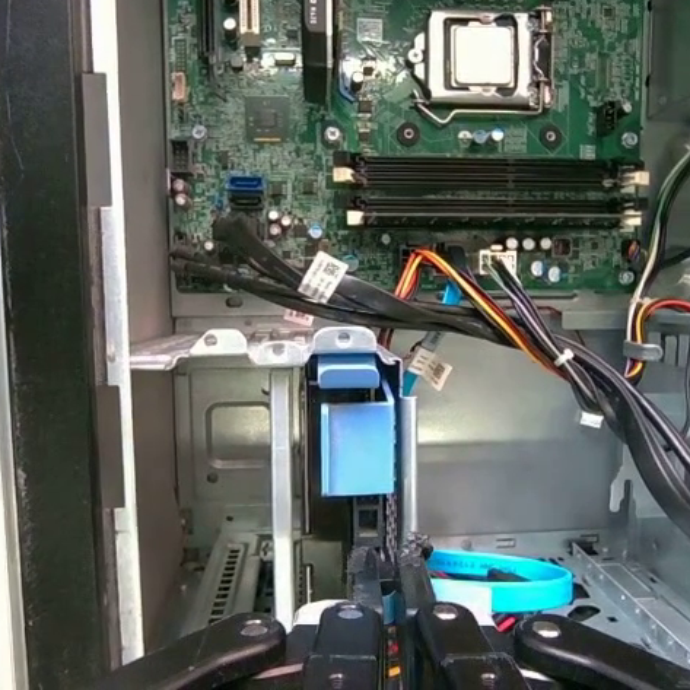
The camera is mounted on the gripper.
Width-wise, the square metal processor socket at (483, 47) comes in at 0.033 metres.
The picture puts the square metal processor socket at (483, 47) at a depth of 0.290 metres.
